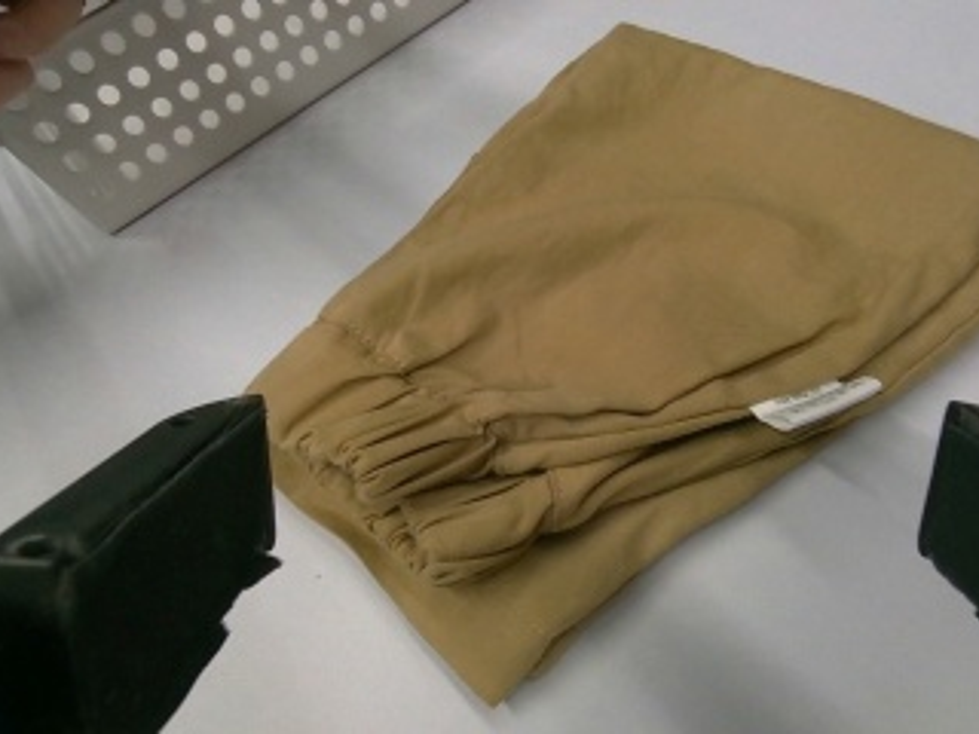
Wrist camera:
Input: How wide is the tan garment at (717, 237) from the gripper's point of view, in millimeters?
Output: 216 mm.
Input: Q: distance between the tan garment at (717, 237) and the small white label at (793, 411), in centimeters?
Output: 6.8 cm.
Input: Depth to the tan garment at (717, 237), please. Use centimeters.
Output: 20.2 cm.
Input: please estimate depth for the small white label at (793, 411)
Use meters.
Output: 0.156 m.
